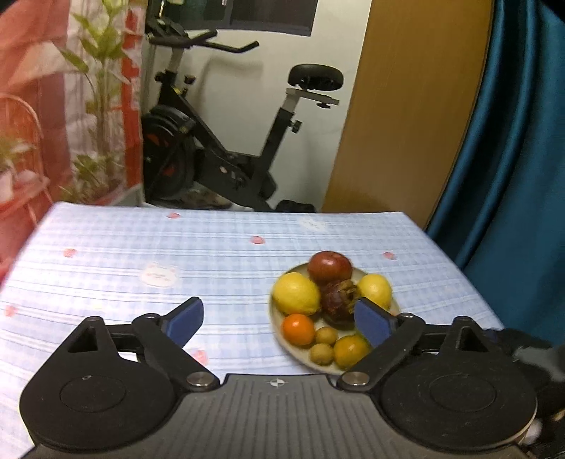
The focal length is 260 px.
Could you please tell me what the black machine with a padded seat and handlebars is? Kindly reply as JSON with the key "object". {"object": "exercise bike"}
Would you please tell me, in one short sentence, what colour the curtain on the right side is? The curtain on the right is dark blue-teal.
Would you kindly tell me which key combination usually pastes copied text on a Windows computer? Ctrl + V
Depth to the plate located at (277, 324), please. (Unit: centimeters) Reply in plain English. The camera is 32.4 centimeters from the plate located at (277, 324).
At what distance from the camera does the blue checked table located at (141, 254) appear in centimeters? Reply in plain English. Estimated at 38.1 centimeters.
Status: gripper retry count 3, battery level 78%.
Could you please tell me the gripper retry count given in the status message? 3 retries
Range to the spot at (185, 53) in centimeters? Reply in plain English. 99.0 centimeters.
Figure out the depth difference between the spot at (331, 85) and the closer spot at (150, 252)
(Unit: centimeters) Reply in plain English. It's 43.0 centimeters deeper.
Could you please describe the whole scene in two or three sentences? A table with a pale checked covering stands in a room, with a round dish of fruit-like items on it and black gripper parts in the foreground. Behind the table are an exercise machine, a tan panel and some green plants near a reddish sheer curtain. A dark curtain hangs on the right.
